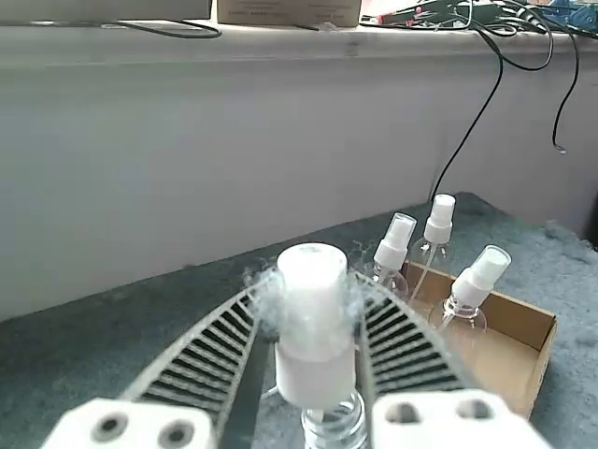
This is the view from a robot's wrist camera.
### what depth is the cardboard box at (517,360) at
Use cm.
Roughly 39.1cm

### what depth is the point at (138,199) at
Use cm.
Roughly 44.5cm

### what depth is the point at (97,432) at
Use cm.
Roughly 7.3cm

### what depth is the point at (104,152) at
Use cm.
Roughly 40.8cm

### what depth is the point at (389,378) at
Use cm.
Roughly 9.0cm

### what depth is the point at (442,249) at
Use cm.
Roughly 38.6cm

